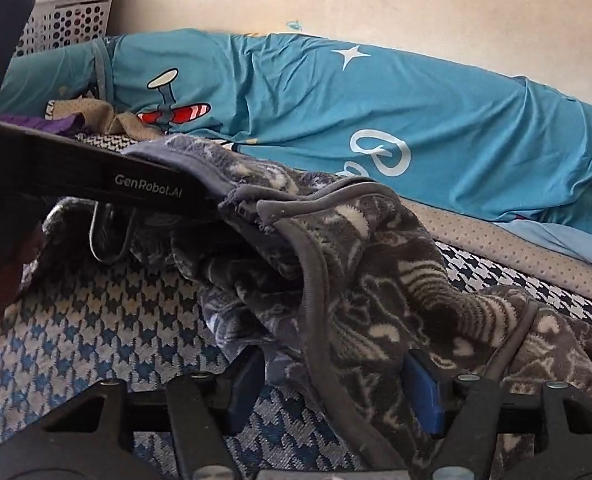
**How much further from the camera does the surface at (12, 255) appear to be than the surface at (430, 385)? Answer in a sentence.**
It's 5.7 centimeters farther away.

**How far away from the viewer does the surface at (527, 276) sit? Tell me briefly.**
Approximately 34.6 centimeters.

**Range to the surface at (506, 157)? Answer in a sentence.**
The surface at (506, 157) sits about 37.2 centimeters away.

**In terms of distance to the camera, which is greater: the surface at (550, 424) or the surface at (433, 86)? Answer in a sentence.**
The surface at (433, 86), it's more distant.

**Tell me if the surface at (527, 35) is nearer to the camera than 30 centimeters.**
no

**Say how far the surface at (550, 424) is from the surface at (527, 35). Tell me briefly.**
About 48.5 centimeters, straight-line.

